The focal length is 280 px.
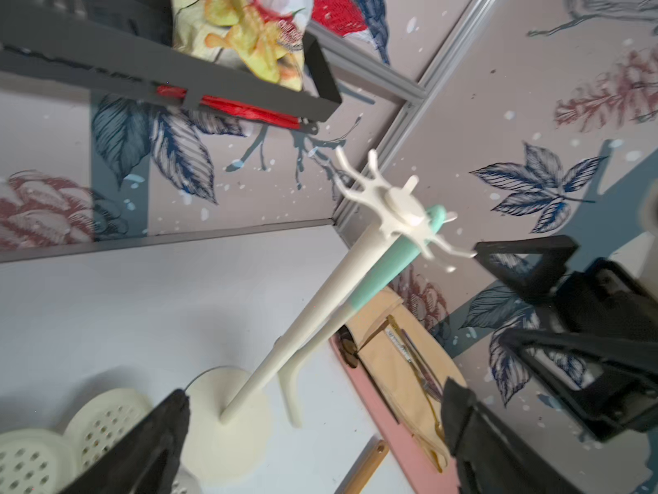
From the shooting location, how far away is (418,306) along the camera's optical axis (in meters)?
0.817

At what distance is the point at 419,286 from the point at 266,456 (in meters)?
0.560

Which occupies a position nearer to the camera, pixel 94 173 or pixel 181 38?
pixel 181 38

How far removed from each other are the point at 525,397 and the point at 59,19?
0.928 m

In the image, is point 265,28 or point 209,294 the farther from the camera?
point 209,294

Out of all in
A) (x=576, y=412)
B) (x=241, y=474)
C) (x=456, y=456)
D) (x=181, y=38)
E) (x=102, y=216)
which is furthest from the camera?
(x=102, y=216)

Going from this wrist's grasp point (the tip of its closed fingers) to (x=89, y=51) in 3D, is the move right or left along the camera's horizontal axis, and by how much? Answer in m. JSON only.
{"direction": "left", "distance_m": 0.176}

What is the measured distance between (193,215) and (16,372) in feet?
1.165

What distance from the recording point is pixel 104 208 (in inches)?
18.49

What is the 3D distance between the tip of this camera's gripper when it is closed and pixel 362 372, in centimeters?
52.4

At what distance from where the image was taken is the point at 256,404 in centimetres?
43.9

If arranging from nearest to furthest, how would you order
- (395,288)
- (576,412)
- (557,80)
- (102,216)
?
(576,412)
(102,216)
(557,80)
(395,288)

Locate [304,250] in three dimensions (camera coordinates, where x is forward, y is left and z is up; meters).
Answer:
(0.740, 0.067, -0.009)

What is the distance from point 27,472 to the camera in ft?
0.846

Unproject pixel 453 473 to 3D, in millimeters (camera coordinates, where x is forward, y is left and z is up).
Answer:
(541, -233, -398)

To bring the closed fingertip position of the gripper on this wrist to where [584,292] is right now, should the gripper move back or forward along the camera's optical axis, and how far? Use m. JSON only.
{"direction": "forward", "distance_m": 0.143}

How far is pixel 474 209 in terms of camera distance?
2.236 ft

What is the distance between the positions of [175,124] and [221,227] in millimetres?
260

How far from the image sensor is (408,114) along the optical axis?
28.96 inches

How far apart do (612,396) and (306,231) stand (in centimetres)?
68.6

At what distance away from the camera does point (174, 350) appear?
426mm

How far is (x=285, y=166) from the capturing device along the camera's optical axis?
0.683 metres

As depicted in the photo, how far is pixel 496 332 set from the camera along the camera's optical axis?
2.261 ft

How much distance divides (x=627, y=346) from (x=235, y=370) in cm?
45.5

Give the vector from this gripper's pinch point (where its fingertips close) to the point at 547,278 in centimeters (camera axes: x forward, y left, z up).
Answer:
(16.1, -19.9, 2.3)

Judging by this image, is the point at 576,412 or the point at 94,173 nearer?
the point at 576,412

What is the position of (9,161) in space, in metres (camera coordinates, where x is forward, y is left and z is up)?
(0.351, 0.431, 0.108)
